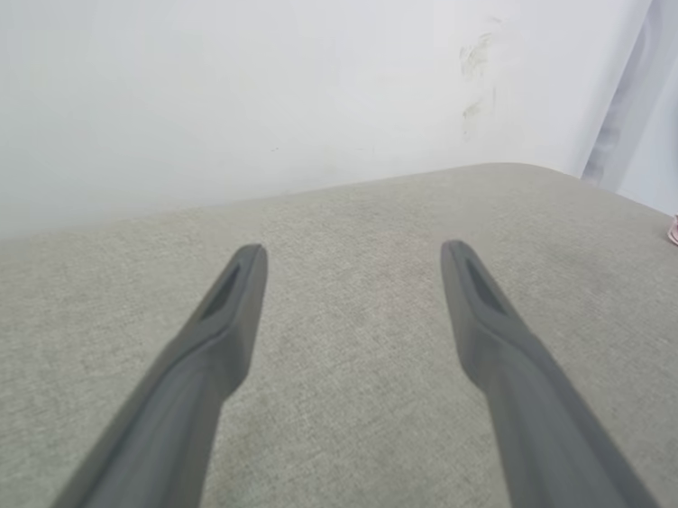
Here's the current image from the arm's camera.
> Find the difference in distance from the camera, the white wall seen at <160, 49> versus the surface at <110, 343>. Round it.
Looks like 9 in.
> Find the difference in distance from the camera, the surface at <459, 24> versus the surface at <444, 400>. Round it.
Looks like 16 in.
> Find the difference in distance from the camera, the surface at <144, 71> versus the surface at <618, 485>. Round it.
Looks like 15 in.
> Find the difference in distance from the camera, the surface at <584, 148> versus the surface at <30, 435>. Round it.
Looks like 31 in.
